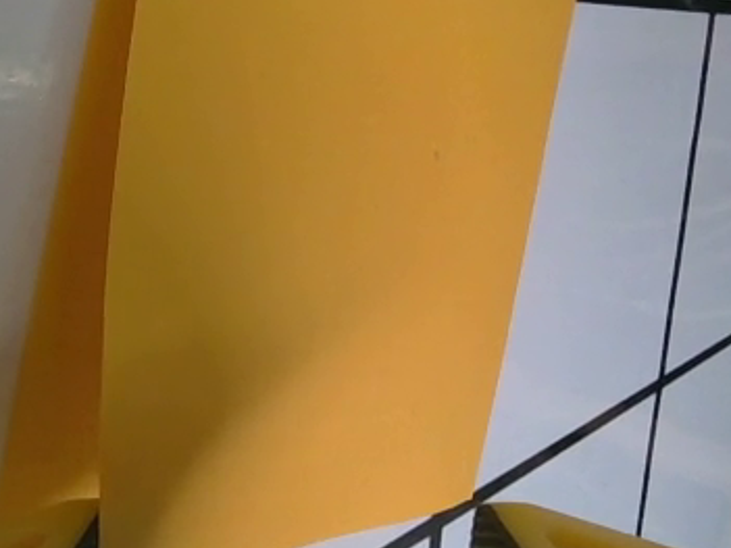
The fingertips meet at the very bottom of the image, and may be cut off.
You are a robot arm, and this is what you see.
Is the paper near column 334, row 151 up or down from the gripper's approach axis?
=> up
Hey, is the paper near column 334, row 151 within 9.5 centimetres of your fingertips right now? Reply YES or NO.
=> YES
